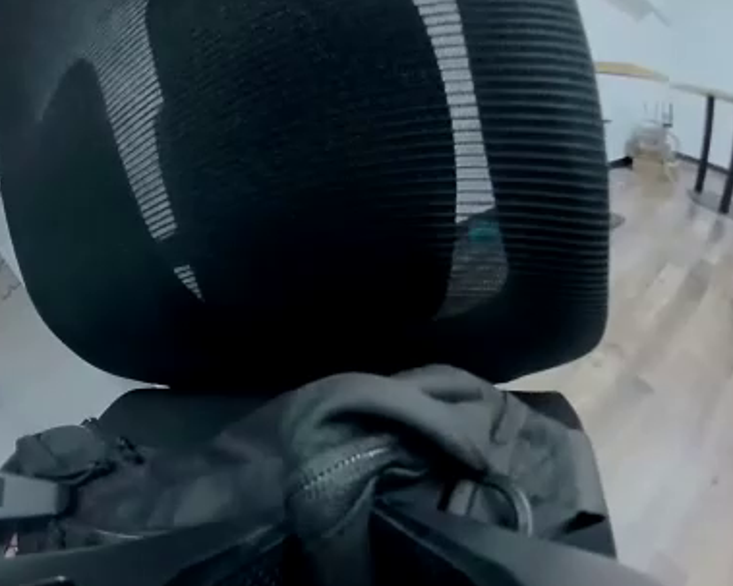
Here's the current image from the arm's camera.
<question>6 cm: is the point at column 190, row 149 farther than that from the camera?
(1) Yes (2) No</question>
<answer>1</answer>
<question>At what distance from the camera does the point at column 507, row 275 appear?
(1) 28.2 cm (2) 14.7 cm</question>
<answer>2</answer>
<question>I'm trying to tell which is farther from the camera, the point at column 134, row 225 or the point at column 333, row 101.
(1) the point at column 134, row 225 (2) the point at column 333, row 101</question>
<answer>1</answer>
<question>What's the z-distance of the point at column 443, row 200 from the camera?
(1) 13.5 cm (2) 6.5 cm (3) 3.1 cm (4) 1.5 cm</question>
<answer>1</answer>
<question>What's nearer the camera in this picture, the point at column 571, row 310 or the point at column 260, row 124?
(1) the point at column 260, row 124 (2) the point at column 571, row 310</question>
<answer>1</answer>
